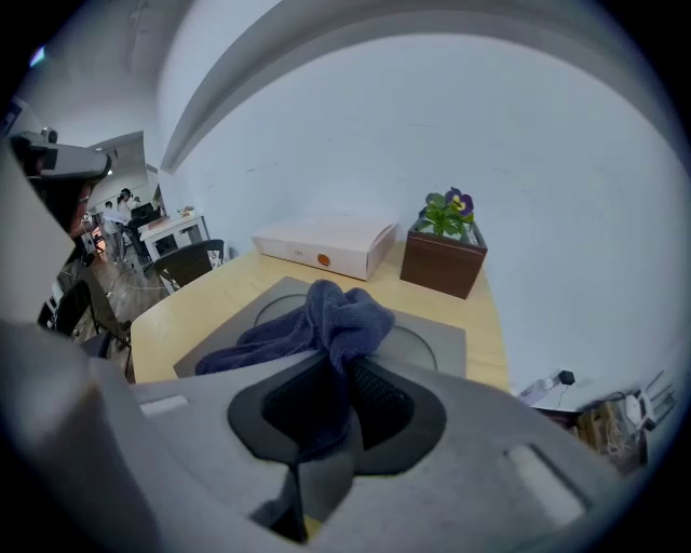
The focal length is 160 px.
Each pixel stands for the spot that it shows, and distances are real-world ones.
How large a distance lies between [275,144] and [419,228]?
2.015ft

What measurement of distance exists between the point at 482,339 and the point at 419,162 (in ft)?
1.30

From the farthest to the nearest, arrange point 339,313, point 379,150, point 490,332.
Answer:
point 379,150, point 490,332, point 339,313

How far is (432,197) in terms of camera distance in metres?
0.25

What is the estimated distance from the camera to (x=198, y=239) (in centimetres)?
131.6

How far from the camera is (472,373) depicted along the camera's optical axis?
14.5cm

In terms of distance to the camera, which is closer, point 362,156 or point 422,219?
point 422,219

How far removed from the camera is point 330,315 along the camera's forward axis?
101 mm

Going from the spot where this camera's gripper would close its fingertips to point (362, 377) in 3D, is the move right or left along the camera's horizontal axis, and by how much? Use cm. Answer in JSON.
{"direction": "right", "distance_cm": 1.8}

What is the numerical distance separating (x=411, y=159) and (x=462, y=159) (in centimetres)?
12.1

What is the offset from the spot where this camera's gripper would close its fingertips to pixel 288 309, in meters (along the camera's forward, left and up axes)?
(0.075, 0.056, 0.013)

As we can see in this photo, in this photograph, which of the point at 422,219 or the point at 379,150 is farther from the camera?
the point at 379,150

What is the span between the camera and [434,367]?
11.5cm

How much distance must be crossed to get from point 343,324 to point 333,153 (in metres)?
0.51

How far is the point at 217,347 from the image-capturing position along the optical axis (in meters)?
0.13

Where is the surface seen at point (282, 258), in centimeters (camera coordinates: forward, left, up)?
(38.3, 14.9, 4.0)

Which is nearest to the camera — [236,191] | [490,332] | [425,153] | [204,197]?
[490,332]

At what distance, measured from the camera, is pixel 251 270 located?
1.162ft

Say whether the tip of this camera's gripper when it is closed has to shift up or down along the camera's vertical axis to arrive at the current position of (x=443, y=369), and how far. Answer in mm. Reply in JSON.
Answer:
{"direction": "down", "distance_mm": 26}

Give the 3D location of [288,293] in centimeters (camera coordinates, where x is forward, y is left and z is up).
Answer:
(20.4, 7.0, -2.3)

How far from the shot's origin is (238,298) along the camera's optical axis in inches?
10.66

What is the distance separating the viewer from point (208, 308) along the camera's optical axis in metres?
0.25

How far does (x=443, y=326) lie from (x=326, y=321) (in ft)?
0.41

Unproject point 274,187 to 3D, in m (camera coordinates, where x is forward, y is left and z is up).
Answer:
(0.601, 0.285, 0.364)

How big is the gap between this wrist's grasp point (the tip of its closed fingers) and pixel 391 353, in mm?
57

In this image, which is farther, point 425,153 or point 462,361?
point 425,153

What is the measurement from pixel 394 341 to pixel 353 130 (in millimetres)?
509
